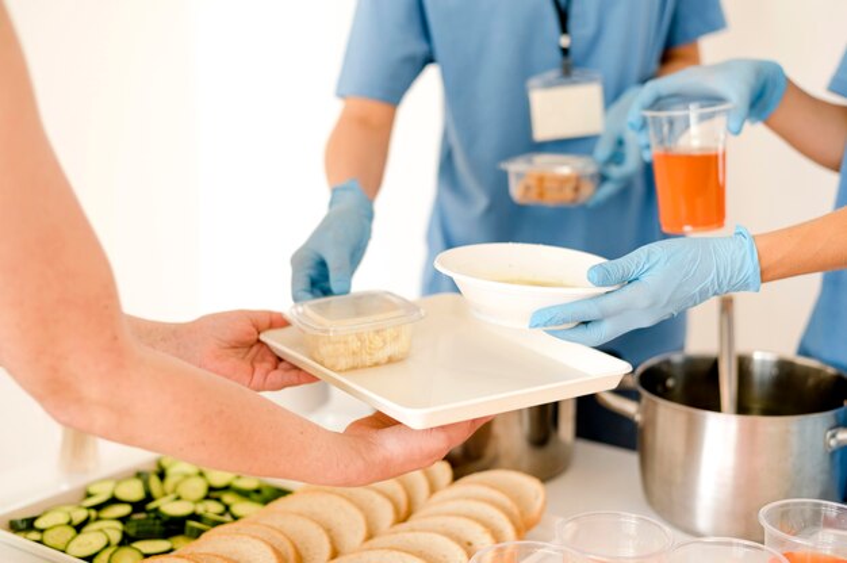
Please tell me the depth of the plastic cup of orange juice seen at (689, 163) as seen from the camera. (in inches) About 59.4 in
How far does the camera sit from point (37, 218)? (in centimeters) About 103.1 cm
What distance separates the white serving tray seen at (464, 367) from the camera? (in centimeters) About 134.4 cm
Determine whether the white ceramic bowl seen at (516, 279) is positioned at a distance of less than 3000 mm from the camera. Yep
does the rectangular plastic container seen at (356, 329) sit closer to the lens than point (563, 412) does Yep
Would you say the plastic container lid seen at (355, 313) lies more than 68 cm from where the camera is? Yep
